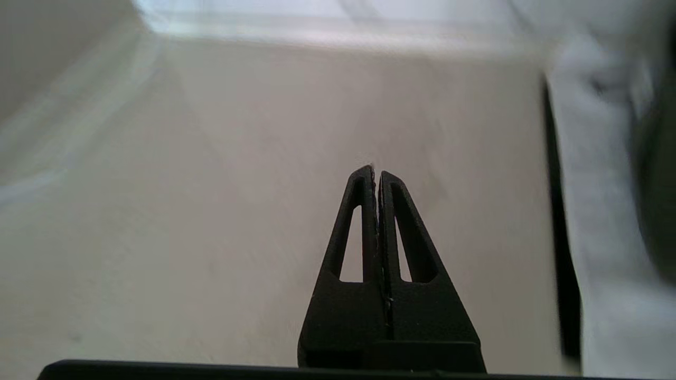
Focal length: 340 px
From the viewpoint of this photo, the spot at x=218, y=84 is 0.62 meters away.
From the viewpoint of this photo, the spot at x=139, y=243 is 0.46 meters away.
From the viewpoint of this photo, the spot at x=533, y=153 is 0.45 meters away.
From the viewpoint of this photo, the spot at x=32, y=132 is 0.57 meters away.
From the viewpoint of this photo, the spot at x=491, y=72 is 0.55 meters away.
From the viewpoint of this photo, the spot at x=71, y=312 is 0.42 meters away.
The estimated depth of the spot at x=394, y=27 from the camera is 0.64 meters.
A string stretched from the spot at x=71, y=312 to the spot at x=218, y=84 would measure 0.42 meters.
